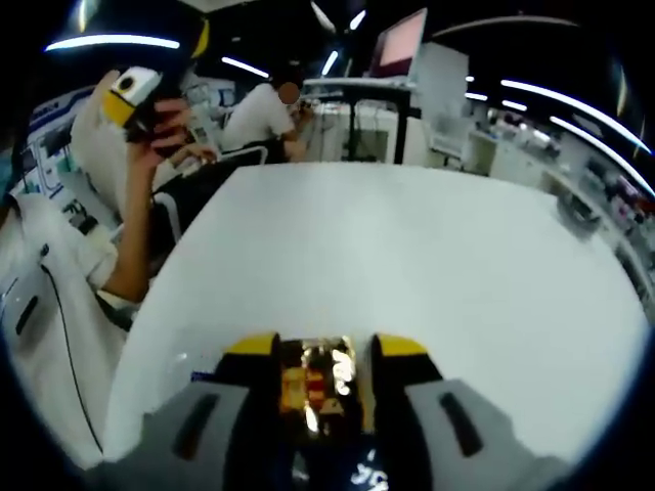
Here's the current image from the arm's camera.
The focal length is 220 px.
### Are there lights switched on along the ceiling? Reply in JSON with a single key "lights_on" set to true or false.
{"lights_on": true}

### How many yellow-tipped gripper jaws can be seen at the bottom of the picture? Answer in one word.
Two

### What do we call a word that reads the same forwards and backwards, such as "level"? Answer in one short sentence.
It is called a palindrome.

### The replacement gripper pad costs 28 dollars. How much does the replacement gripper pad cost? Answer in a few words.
28 dollars

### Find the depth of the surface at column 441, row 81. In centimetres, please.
Around 299 cm

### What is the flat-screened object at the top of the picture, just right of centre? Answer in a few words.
A computer screen

